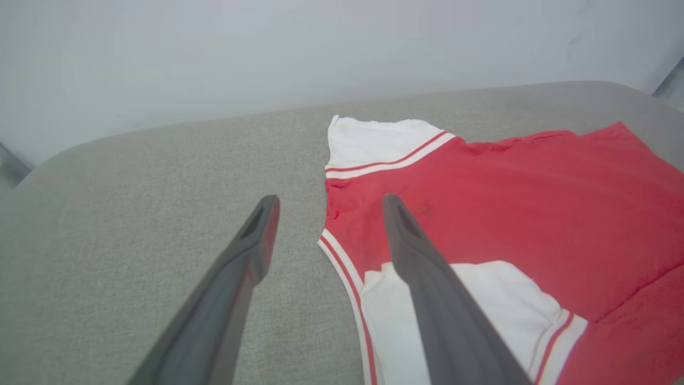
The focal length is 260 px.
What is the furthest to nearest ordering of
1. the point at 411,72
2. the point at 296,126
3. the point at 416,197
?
the point at 411,72, the point at 296,126, the point at 416,197

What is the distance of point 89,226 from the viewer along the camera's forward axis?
258 millimetres

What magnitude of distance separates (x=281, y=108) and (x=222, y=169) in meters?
0.34

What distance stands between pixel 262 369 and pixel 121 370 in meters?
0.10

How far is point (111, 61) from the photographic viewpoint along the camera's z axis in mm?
480

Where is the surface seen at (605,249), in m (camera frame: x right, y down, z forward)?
(0.241, 0.061, 0.230)

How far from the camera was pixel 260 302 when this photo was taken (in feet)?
0.67

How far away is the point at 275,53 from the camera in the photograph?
52.6 cm

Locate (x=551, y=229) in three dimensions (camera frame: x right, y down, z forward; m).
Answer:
(0.198, 0.043, 0.242)

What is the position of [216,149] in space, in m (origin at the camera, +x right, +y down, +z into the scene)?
(-0.164, -0.044, 0.345)

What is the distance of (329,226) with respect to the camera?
0.24m

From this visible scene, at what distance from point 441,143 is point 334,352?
24.7 cm

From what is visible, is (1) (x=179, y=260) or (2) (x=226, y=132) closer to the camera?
(1) (x=179, y=260)

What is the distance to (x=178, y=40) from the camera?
18.83 inches

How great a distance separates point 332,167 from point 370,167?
0.141 ft

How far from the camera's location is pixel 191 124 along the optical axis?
0.41 meters

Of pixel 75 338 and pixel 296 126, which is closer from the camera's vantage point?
pixel 75 338

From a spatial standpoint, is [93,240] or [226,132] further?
[226,132]

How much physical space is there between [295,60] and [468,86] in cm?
44.2

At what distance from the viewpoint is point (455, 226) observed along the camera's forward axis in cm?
24.4

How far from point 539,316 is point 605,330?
4.8cm

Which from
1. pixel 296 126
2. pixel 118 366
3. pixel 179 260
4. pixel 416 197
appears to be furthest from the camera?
pixel 296 126

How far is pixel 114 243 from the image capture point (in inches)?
9.54
